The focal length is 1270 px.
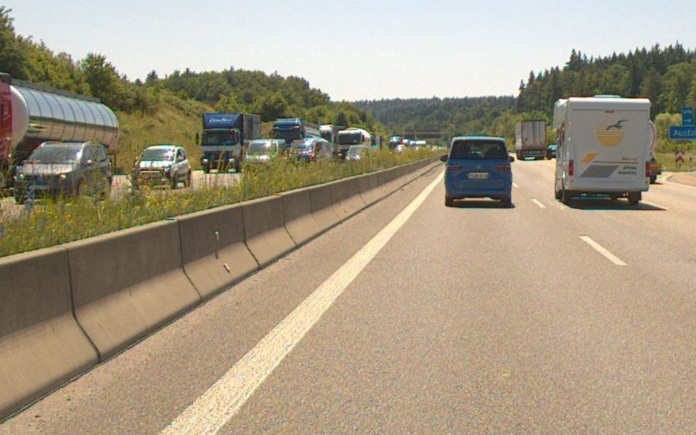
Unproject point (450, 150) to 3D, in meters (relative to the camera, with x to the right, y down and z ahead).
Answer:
(2.69, -1.67, 33.54)

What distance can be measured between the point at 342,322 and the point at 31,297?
3655 millimetres

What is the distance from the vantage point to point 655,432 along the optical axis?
6906 millimetres

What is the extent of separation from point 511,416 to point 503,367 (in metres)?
1.65

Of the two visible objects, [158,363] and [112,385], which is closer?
[112,385]

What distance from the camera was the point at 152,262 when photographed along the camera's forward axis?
11.6 m

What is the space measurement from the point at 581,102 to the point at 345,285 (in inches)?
817

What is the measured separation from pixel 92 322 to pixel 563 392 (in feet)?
11.7

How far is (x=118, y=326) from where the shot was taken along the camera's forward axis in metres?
10.0

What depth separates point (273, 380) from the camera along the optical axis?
869cm

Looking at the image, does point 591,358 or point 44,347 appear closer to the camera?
point 44,347

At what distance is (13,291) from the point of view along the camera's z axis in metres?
8.15

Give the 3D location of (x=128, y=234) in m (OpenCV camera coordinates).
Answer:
(-1.82, 0.12, 10.91)

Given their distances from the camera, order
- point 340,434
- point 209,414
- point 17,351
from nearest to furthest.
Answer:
point 340,434 < point 209,414 < point 17,351

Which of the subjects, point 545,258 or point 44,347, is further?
point 545,258

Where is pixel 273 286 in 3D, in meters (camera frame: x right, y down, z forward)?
(-0.83, 0.73, 14.50)

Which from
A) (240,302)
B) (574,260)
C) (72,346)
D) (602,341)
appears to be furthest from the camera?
(574,260)

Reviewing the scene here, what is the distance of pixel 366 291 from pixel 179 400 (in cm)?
623

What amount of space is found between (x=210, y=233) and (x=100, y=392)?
5893 millimetres

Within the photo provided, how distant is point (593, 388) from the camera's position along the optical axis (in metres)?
8.20

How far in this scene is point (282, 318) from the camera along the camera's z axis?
38.5 ft

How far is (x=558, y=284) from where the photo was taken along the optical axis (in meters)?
14.6

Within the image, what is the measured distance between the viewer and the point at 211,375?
8.91 meters
